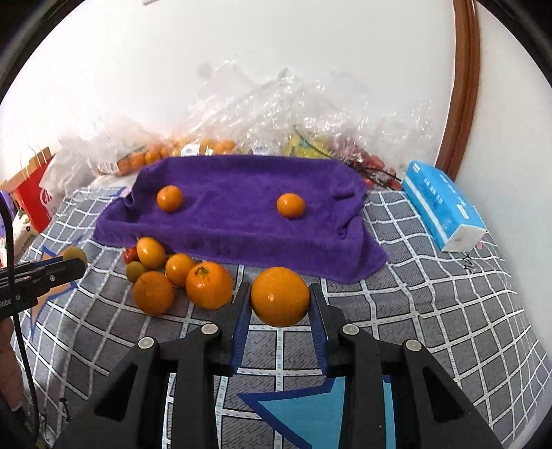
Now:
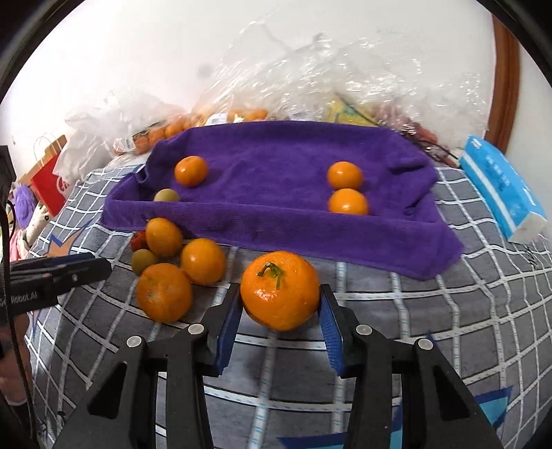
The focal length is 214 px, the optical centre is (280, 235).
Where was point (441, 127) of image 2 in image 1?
[391, 153]
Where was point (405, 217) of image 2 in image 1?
[336, 236]
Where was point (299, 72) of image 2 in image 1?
[263, 108]
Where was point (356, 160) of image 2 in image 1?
[304, 188]
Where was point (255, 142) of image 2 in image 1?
[222, 173]
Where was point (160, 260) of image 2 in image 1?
[148, 269]
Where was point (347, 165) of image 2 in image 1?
[292, 196]
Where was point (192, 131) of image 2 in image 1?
[169, 161]
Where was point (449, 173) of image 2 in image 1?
[388, 196]
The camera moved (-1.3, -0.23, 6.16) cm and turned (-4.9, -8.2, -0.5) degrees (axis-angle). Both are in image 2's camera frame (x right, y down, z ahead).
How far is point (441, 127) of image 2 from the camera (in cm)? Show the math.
Match in image 1: (391, 153)
Lens distortion: too large to triangulate
Depth by eye ≈ 27.9 cm
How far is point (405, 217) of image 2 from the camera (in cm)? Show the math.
Match in image 1: (336, 236)
Lens distortion: too large to triangulate
Depth by eye ≈ 17.3 cm
